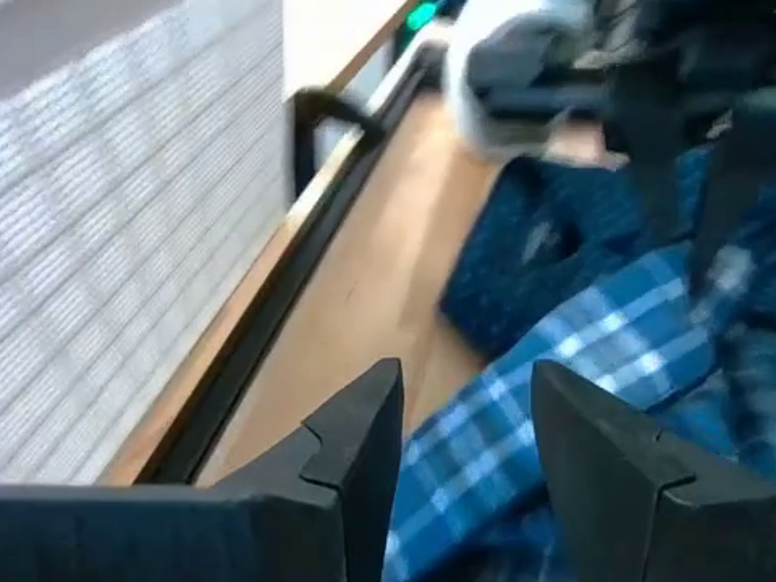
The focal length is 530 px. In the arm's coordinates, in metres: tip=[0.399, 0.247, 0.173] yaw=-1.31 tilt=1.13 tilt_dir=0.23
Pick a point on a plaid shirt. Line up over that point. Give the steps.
Plaid shirt: pixel (474, 479)
Where the gripper would land: (437, 559)
Gap right in the picture ≈ 0.013 m
Gap up in the picture ≈ 0.022 m
Picture right, in the arm's axes = (cos(yaw), sin(yaw)) = (cos(-1.31), sin(-1.31)) = (0.258, -0.966)
Picture up, in the arm's axes = (-sin(yaw), cos(yaw)) = (0.966, 0.258)
Move = gap right × picture right + gap up × picture up = 0.013 × (0.258, -0.966) + 0.022 × (0.966, 0.258) = (0.025, -0.007) m
Goal = tip + move = (0.399, 0.247) + (0.025, -0.007) = (0.424, 0.240) m
Distance to move = √(0.025² + (-0.007)²) = 0.026 m
Lined up before the move (within 0.02 m)? 0.026 ≥ 0.02, so no
